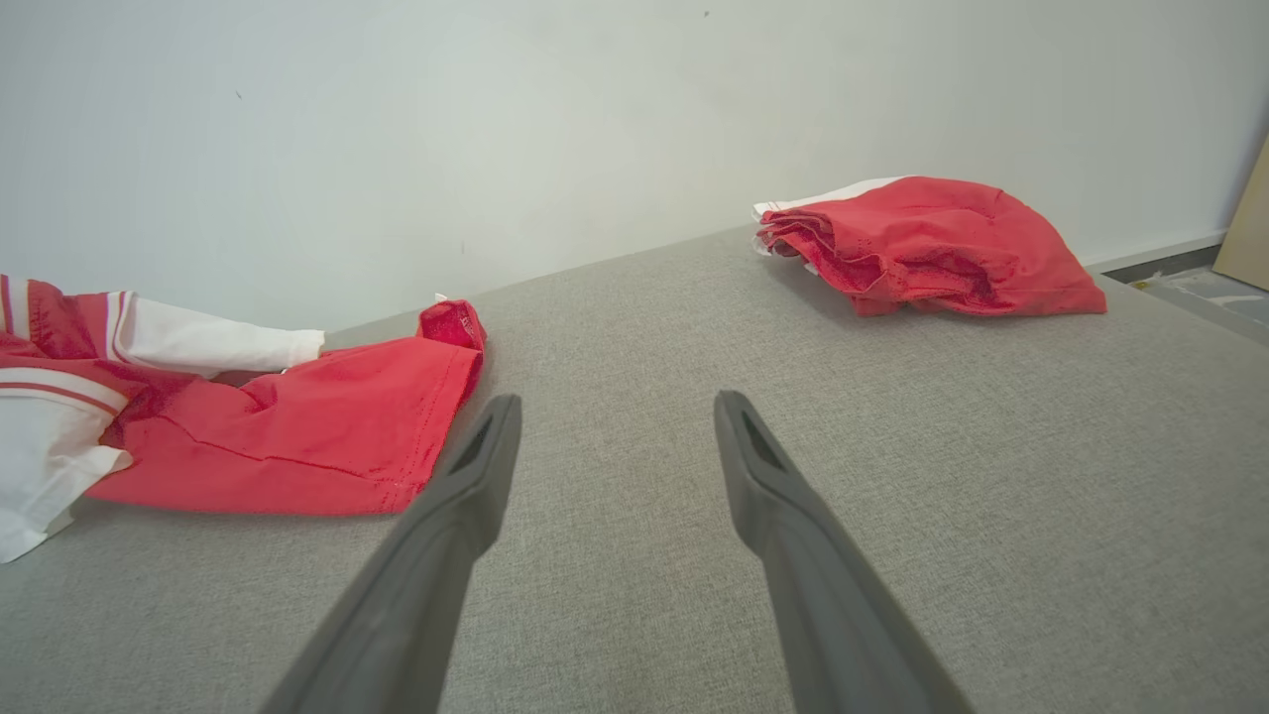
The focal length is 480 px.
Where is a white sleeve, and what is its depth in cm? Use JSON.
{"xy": [173, 338], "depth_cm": 29.6}
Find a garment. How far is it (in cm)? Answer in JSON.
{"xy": [936, 244], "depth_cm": 25.7}
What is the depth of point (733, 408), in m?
0.102
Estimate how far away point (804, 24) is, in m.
0.557
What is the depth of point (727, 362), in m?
0.274
